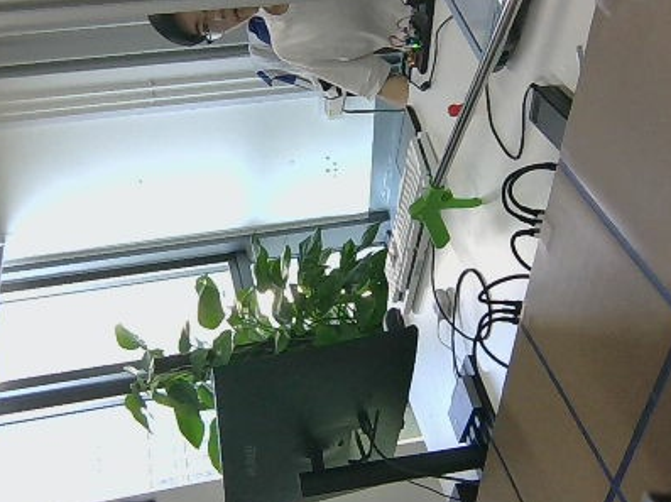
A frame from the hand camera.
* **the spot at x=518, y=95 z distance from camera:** 105.2 cm
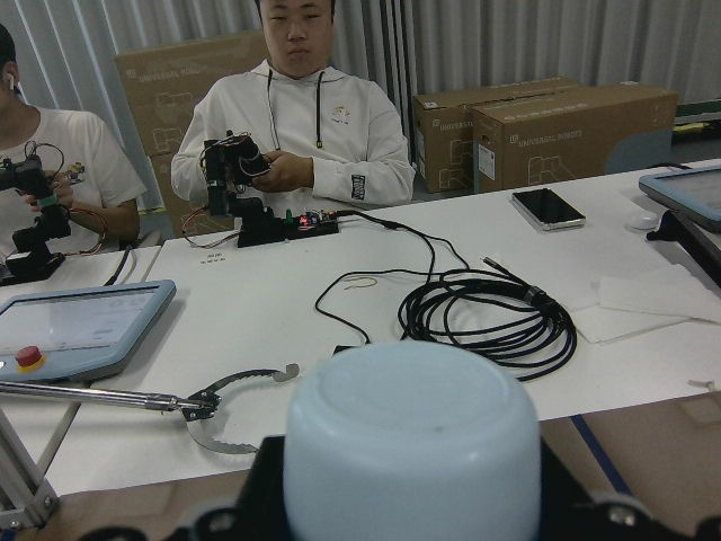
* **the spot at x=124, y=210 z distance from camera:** 132.4 cm
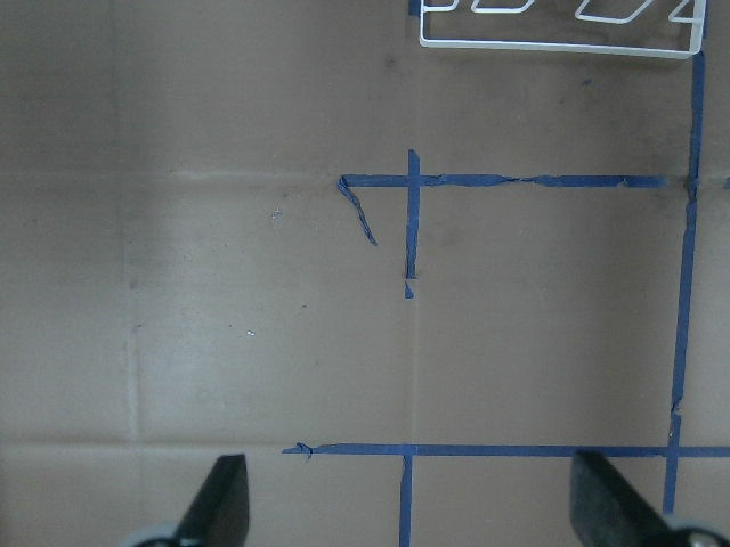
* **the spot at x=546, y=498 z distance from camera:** 48.2 cm
